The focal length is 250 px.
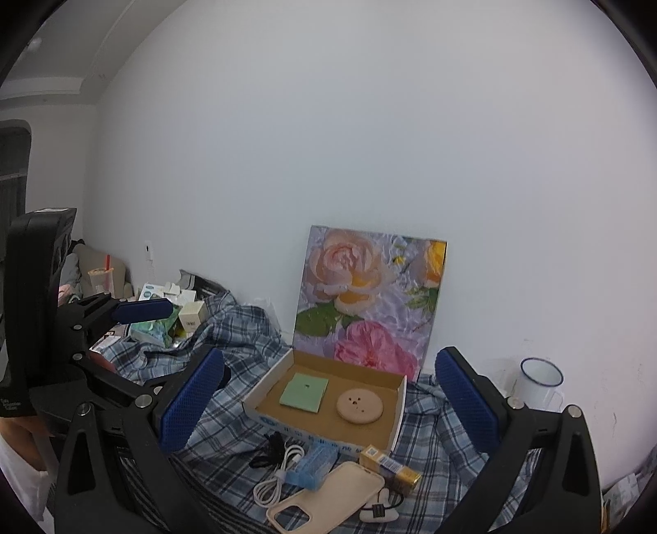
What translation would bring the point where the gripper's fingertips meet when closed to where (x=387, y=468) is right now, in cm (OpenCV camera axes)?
(7.4, 20.0, 10.2)

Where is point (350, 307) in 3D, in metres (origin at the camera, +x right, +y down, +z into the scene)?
(0.053, 0.072, 0.523)

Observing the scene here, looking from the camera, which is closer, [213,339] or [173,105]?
[213,339]

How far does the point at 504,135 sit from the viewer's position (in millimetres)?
356

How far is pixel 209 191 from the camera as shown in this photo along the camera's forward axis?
0.713 m

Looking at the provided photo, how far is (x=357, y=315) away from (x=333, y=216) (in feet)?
0.733

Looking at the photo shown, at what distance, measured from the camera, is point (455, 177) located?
42.6 centimetres

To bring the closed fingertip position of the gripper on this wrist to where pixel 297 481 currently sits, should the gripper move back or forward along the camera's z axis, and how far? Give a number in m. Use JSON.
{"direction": "forward", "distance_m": 0.105}

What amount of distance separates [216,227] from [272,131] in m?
0.339

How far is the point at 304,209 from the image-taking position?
585 mm

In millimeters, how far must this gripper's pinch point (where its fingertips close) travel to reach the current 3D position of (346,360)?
422

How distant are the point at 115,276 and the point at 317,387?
1.298m

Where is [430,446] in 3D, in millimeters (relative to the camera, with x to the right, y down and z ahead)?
(166, 273, 303)

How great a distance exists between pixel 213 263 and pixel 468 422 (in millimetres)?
809

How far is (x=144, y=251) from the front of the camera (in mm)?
989

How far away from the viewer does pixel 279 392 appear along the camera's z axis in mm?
429

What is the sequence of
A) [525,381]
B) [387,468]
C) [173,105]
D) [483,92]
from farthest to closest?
[173,105] → [483,92] → [525,381] → [387,468]

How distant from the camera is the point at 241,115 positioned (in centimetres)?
60.7

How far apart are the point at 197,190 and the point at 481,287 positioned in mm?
865

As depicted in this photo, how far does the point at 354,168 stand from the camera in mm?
513

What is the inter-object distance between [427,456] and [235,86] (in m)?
1.022

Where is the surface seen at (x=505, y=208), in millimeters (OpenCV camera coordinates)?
(354, -129, 393)

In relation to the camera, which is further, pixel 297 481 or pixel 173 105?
pixel 173 105

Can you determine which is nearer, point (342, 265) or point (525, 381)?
point (525, 381)

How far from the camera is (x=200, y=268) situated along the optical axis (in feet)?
2.615

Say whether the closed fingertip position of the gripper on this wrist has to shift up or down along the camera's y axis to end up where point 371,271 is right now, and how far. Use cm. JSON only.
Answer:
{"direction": "up", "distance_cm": 4.0}

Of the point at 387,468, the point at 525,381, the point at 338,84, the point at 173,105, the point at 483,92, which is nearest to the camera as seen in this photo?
the point at 387,468
